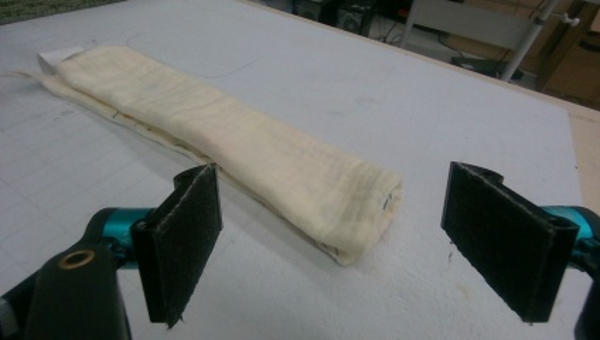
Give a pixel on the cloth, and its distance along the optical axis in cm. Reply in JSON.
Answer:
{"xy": [234, 145], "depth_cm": 20.1}

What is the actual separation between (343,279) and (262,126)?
0.122 m

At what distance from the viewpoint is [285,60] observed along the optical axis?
1.185ft

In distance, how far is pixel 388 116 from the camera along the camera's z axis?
29.5 centimetres

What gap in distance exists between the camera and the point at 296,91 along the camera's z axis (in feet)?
1.022

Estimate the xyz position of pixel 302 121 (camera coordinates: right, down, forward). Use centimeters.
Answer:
(0.2, -4.3, 27.4)

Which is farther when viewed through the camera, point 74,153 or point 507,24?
point 507,24

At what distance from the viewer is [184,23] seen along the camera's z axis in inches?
16.23

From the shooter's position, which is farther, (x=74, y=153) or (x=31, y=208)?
(x=74, y=153)

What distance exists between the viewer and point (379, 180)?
190 millimetres

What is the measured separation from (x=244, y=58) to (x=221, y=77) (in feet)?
0.168

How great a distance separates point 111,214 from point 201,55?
1.022 ft

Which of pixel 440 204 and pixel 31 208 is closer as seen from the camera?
pixel 31 208

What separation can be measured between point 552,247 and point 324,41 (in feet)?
1.315

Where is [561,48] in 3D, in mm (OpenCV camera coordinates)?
(1530, -705, 1788)

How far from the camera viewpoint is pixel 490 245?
0.081m

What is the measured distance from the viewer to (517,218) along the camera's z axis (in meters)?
0.072

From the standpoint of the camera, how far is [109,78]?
0.871 ft
